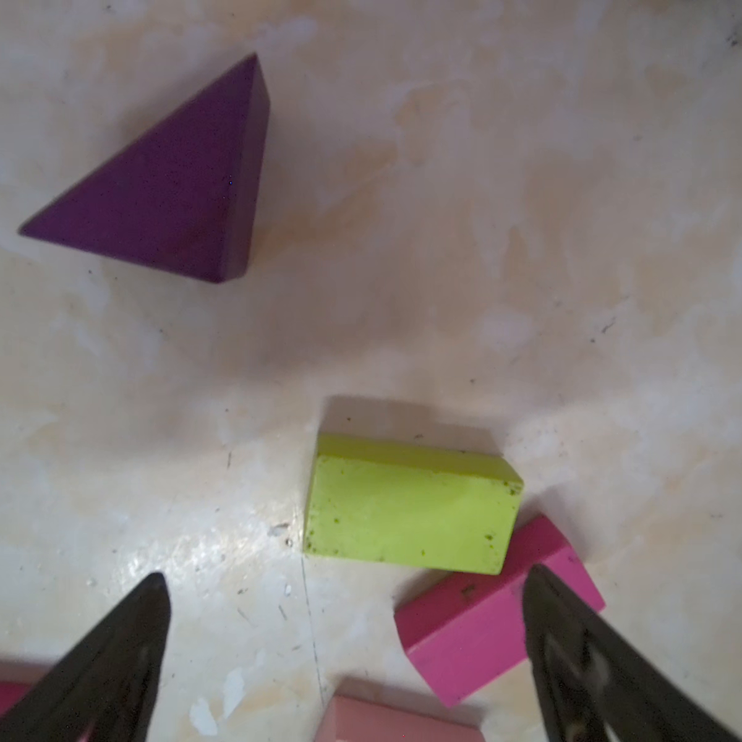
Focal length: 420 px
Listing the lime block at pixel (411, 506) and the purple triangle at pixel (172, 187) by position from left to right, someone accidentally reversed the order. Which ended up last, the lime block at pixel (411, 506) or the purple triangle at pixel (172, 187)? the purple triangle
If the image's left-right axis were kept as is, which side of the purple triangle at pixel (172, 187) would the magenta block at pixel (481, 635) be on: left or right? right
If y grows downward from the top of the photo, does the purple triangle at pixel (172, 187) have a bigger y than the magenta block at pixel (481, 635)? no
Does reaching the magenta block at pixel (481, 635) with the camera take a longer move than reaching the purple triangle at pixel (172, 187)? yes
